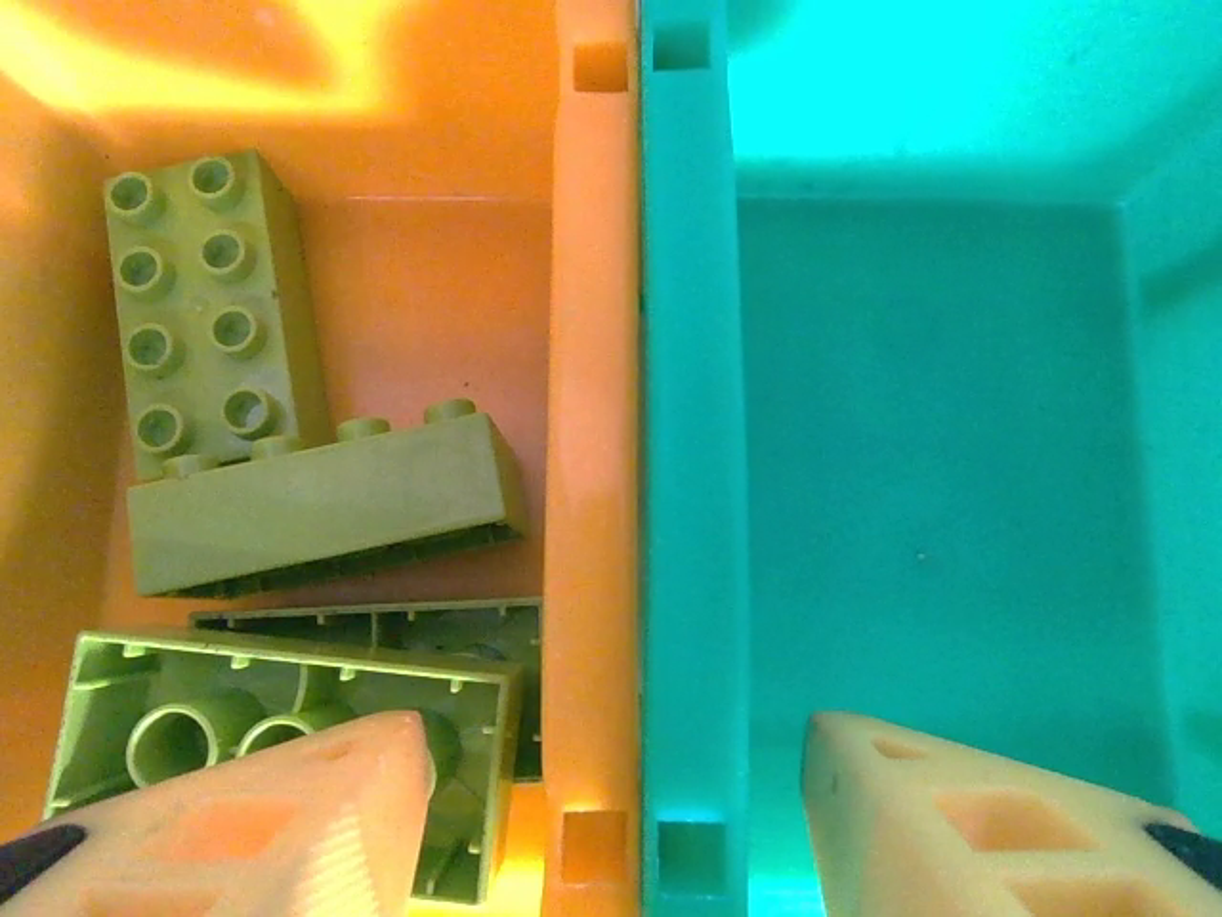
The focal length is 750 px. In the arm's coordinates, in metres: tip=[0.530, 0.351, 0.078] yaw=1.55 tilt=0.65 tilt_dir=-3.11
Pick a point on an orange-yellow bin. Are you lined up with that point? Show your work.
Orange-yellow bin: at (451, 138)
Spot straight below the gripper: (616, 750)
Offset right in the image ≈ -0.032 m
Offset up in the image ≈ 0.108 m
Image right, in the arm's axes = (cos(yaw), sin(yaw)) = (cos(1.55), sin(1.55)) = (0.021, 1.000)
Image up, in the arm's axes = (-sin(yaw), cos(yaw)) = (-1.000, 0.021)
Move = offset right × image right + offset up × image up = -0.032 × (0.021, 1.000) + 0.108 × (-1.000, 0.021) = (-0.109, -0.030) m
Target = tip + move = (0.530, 0.351) + (-0.109, -0.030) = (0.421, 0.321) m
Length of the move = √((-0.109)² + (-0.030)²) = 0.113 m
Lined up (within 0.02 m)? 0.113 ≥ 0.02, so no
